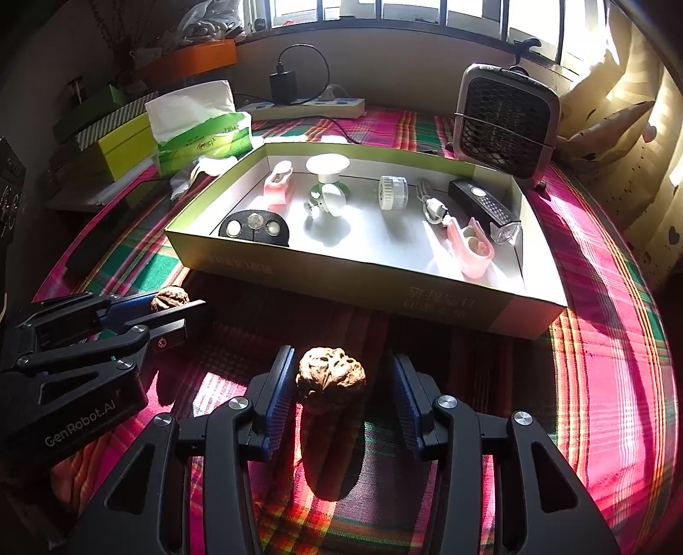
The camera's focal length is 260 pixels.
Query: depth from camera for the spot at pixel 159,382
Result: ~11.8 cm.
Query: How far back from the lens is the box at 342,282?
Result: ~13.1 cm.
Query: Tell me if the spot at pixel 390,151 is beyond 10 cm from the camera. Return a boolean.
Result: True
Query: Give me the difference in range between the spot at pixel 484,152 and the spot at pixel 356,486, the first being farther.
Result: ~14.1 cm.
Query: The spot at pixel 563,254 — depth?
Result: ~17.2 cm.
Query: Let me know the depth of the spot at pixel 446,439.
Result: ~6.3 cm.
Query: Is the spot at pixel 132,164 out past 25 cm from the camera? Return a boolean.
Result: True
